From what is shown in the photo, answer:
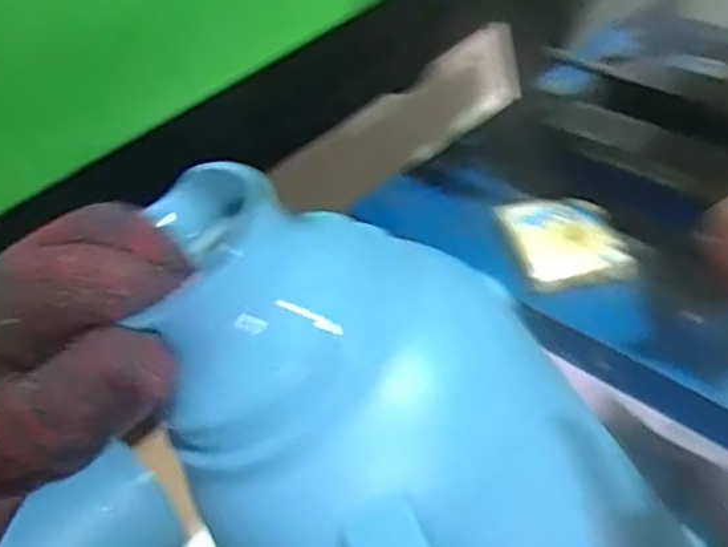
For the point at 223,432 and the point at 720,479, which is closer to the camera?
the point at 223,432

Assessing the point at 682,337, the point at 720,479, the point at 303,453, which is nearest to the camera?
the point at 303,453

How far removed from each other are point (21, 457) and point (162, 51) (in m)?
0.330

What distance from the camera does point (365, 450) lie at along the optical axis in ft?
0.808

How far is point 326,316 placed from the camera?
0.838 ft

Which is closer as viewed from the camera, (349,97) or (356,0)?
(356,0)

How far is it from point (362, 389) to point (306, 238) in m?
0.055

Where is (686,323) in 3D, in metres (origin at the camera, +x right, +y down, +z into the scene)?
(0.259, 0.040, 0.609)

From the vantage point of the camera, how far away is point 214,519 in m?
0.274

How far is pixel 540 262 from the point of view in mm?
636

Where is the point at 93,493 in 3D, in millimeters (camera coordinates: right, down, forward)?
(-278, 225, 776)

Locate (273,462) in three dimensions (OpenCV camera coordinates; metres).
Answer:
(-0.029, 0.061, 0.245)

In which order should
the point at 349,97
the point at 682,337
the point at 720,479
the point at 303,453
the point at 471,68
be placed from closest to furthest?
the point at 303,453 < the point at 682,337 < the point at 720,479 < the point at 349,97 < the point at 471,68

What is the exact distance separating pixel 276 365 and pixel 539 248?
1.440 ft

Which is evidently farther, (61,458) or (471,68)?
(471,68)

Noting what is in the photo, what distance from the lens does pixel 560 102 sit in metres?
0.859

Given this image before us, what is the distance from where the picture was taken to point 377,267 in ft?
0.883

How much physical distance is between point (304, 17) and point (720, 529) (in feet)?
2.330

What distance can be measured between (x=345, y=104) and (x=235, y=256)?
75.9 centimetres

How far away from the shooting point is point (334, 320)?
10.09 inches

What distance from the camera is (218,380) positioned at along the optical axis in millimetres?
246

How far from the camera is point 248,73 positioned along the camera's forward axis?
59.2 cm

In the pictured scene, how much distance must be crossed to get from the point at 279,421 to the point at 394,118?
0.882 meters
